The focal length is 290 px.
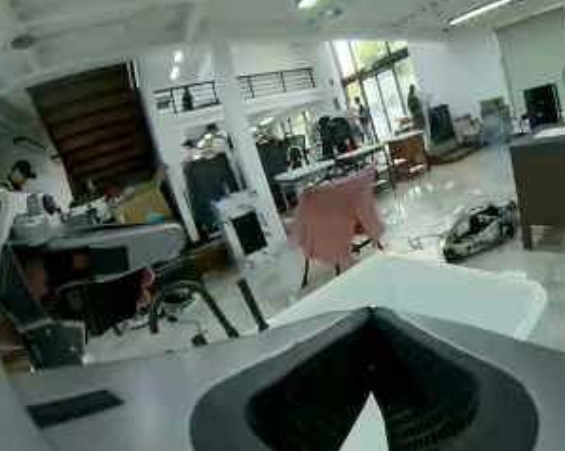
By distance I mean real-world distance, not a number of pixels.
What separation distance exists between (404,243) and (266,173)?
2.077 m

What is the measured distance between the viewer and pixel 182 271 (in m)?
3.171

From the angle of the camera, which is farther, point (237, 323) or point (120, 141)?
point (120, 141)

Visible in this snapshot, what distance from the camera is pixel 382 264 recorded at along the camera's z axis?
3.715 feet

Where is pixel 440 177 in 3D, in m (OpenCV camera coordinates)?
(2.346, -0.686, 3.804)

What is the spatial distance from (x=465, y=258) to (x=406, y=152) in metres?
3.094

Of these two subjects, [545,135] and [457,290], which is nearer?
[457,290]

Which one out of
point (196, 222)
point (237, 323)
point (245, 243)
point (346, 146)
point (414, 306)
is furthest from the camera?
point (346, 146)

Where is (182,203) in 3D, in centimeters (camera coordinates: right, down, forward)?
(-120.7, -24.0, 359.1)

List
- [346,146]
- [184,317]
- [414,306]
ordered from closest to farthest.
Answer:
[414,306], [184,317], [346,146]

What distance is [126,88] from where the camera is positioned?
3.546 meters

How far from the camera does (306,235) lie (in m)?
1.997

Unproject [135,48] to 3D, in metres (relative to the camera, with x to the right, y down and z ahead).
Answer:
(-1.723, -1.807, 2.798)

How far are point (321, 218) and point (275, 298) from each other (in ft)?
2.884

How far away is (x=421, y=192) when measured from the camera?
345.8 cm

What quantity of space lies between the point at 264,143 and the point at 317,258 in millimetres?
2222

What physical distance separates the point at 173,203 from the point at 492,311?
3484mm

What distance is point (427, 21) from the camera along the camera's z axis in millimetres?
3661

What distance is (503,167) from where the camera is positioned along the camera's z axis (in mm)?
3060

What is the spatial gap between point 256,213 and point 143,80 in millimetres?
2130

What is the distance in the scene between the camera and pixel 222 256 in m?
3.548

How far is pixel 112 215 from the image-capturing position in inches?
118.90

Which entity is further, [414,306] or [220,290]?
[220,290]
